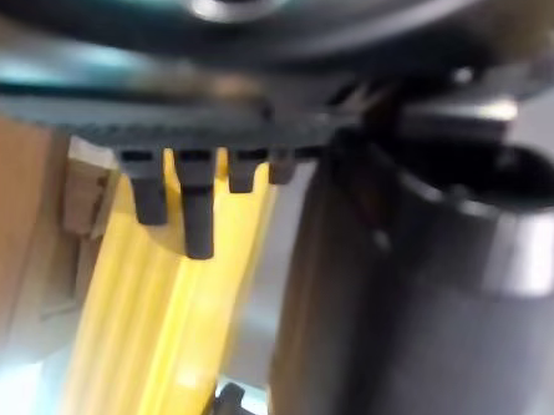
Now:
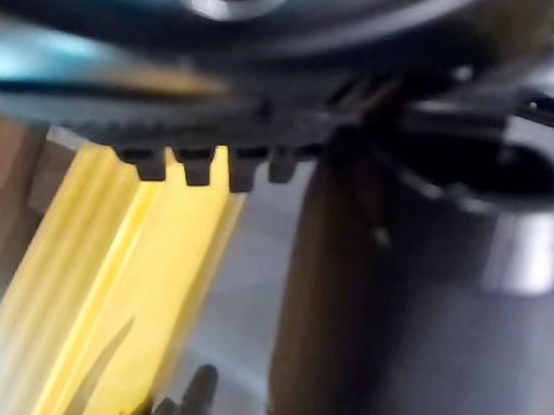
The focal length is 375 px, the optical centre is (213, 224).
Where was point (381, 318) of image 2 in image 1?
on the gripper
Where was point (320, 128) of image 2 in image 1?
on the gripper
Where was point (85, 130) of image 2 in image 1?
on the gripper
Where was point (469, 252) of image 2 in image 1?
on the gripper
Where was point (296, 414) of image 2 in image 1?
on the gripper
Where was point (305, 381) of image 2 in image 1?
on the gripper
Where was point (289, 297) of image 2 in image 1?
on the gripper
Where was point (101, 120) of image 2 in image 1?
on the gripper
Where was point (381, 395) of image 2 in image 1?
on the gripper
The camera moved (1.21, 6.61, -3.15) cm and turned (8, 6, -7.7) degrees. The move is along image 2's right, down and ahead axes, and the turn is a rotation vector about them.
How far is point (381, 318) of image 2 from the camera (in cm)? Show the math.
Same point in image 1: it moves with the camera, so can't triangulate
Depth by eye ~ 5.2 cm
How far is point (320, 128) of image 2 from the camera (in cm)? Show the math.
Same point in image 1: it moves with the camera, so can't triangulate
Depth by eye ~ 6.2 cm
